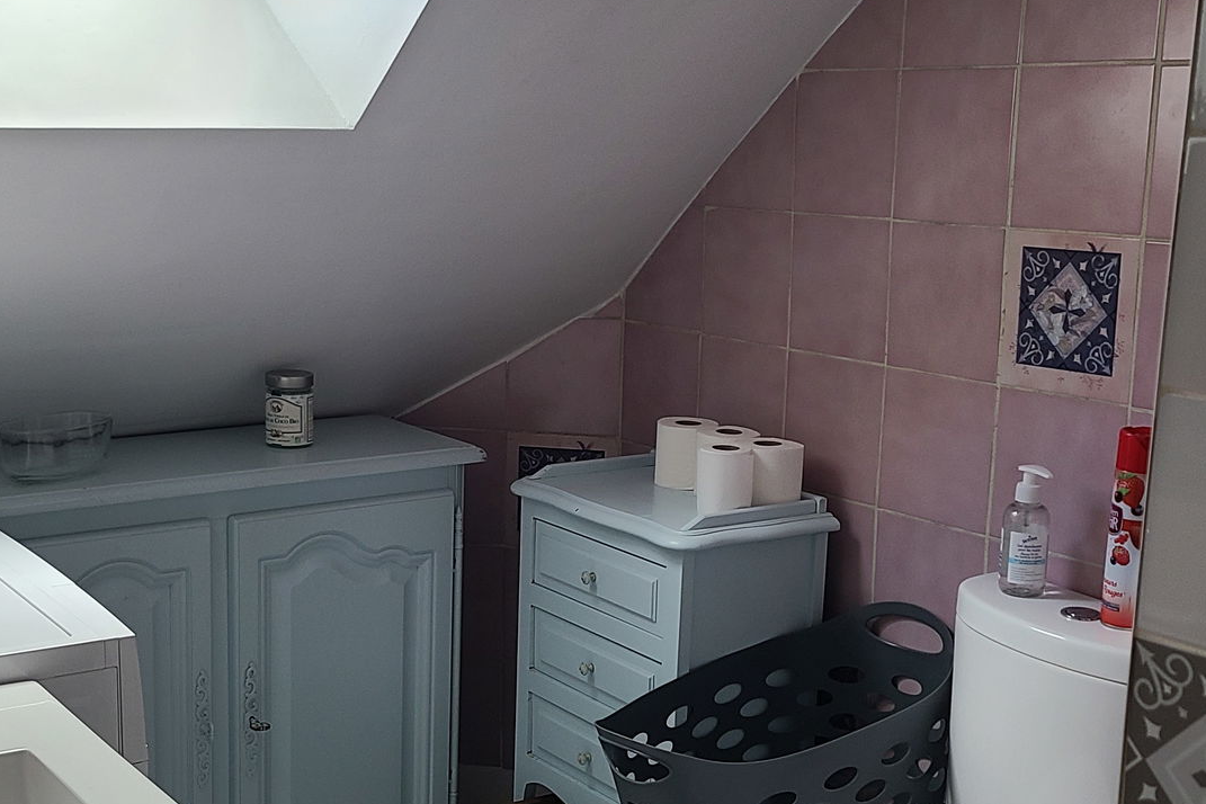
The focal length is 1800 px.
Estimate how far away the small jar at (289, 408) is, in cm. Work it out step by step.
Edges: (289, 368), (289, 448)
Actual span ~ 12.5 cm
Span in pixels = 448 - 368 = 80 px
Distance = focal length * actual span / span in pixels = 1800 * 12.5 / 80 = 281.2 cm
